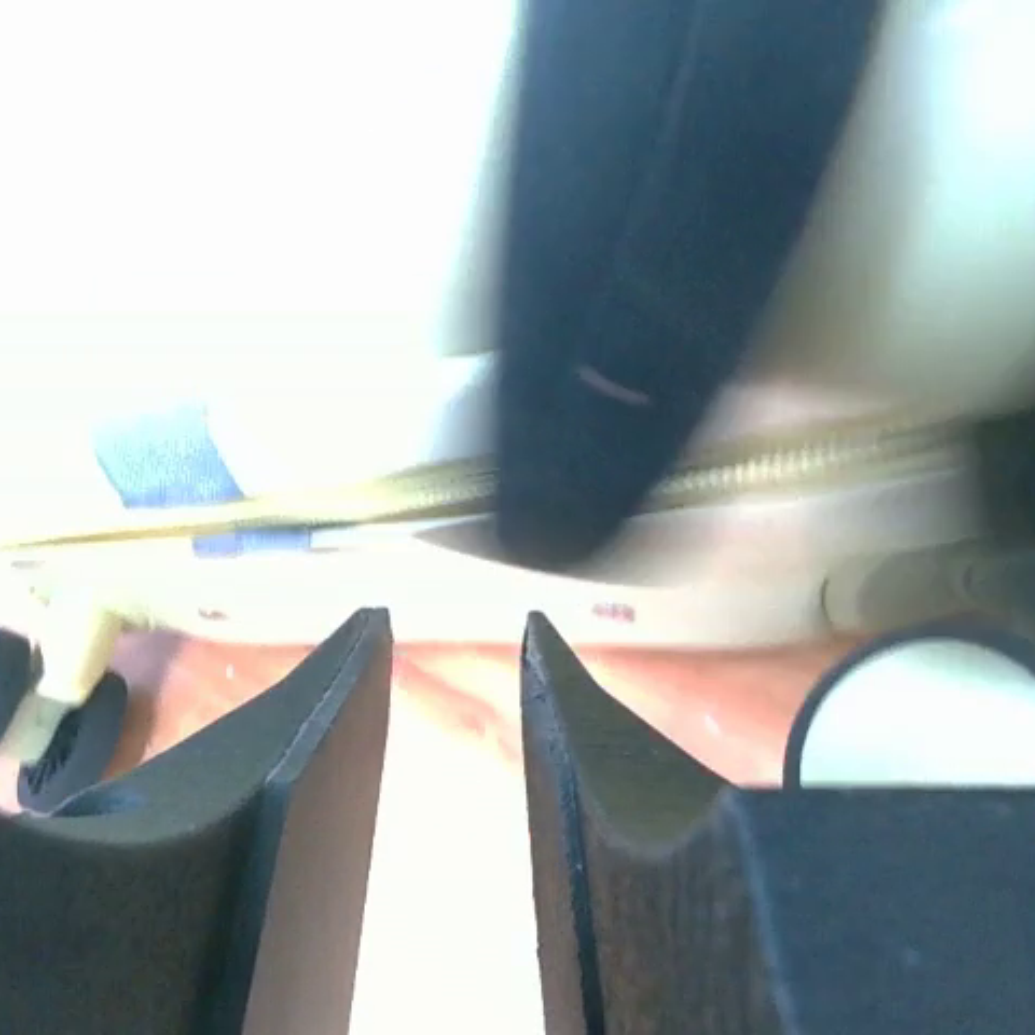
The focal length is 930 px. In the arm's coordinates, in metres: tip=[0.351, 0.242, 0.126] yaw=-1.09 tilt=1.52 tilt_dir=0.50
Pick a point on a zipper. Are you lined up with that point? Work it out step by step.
Zipper: pixel (788, 462)
Where the gripper would land if lowered straight down: (659, 833)
Gap right in the picture: about 0.058 m
Gap up in the picture: about 0.005 m
Picture right, in the arm's axes = (cos(yaw), sin(yaw)) = (cos(-1.09), sin(-1.09)) = (0.462, -0.887)
Picture up, in the arm's axes = (-sin(yaw), cos(yaw)) = (0.887, 0.462)
Move = gap right * picture right + gap up * picture up = 0.058 * (0.462, -0.887) + 0.005 * (0.887, 0.462) = (0.031, -0.049) m
Goal = tip + move = (0.351, 0.242) + (0.031, -0.049) = (0.382, 0.193) m
Distance to move = sqrt(0.031^2 + (-0.049)^2) = 0.058 m
Lined up (within 0.02 m)? 0.058 >= 0.02, so no
